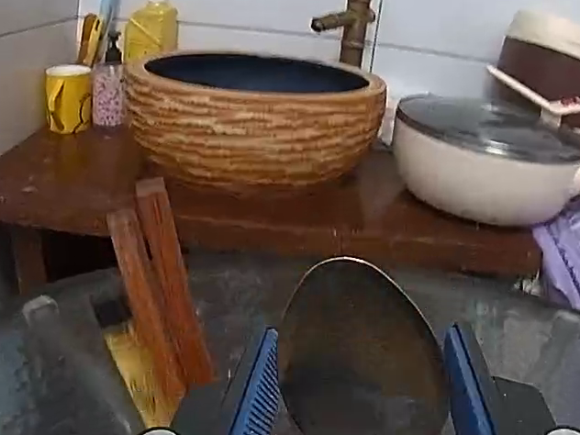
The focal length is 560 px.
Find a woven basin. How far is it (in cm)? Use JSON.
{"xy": [257, 117], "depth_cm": 64.2}
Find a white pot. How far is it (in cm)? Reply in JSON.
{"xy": [486, 163], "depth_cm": 67.7}
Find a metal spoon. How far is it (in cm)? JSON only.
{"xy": [362, 374], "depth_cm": 11.1}
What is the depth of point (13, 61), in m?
0.735
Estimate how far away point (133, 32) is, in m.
0.918
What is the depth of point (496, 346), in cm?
49.6
